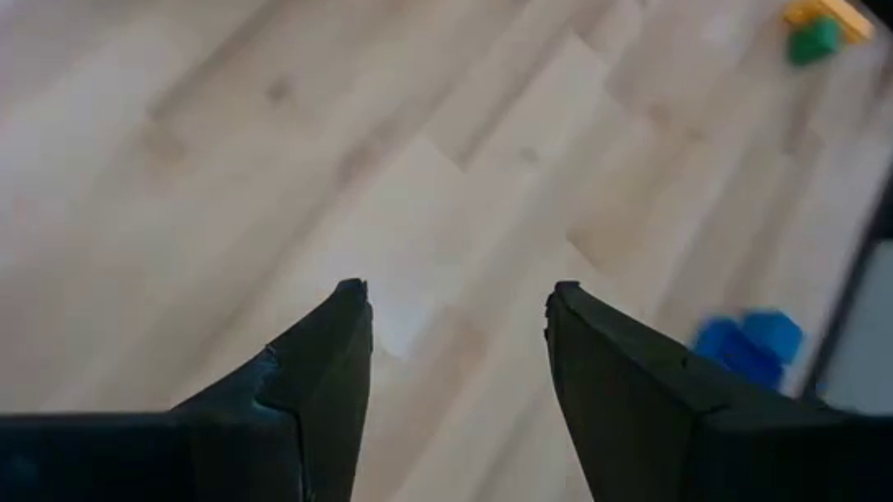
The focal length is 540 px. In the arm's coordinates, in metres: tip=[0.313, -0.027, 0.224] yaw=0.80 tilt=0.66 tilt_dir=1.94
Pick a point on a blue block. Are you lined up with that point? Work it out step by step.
Blue block: pixel (772, 330)
Where the gripper would land if lowered straight down: (314, 328)
Gap right in the image ≈ 0.327 m
Gap up in the image ≈ -0.001 m
Image right, in the arm's axes = (cos(yaw), sin(yaw)) = (cos(0.80), sin(0.80)) = (0.697, 0.717)
Image up, in the arm's axes = (-sin(yaw), cos(yaw)) = (-0.717, 0.697)
Move = gap right × image right + gap up × image up = 0.327 × (0.697, 0.717) + (-0.001) × (-0.717, 0.697) = (0.229, 0.234) m
Target = tip + move = (0.313, -0.027) + (0.229, 0.234) = (0.542, 0.207) m
Distance to move = √(0.229² + 0.234²) = 0.327 m
Lined up (within 0.02 m)? 0.327 ≥ 0.02, so no
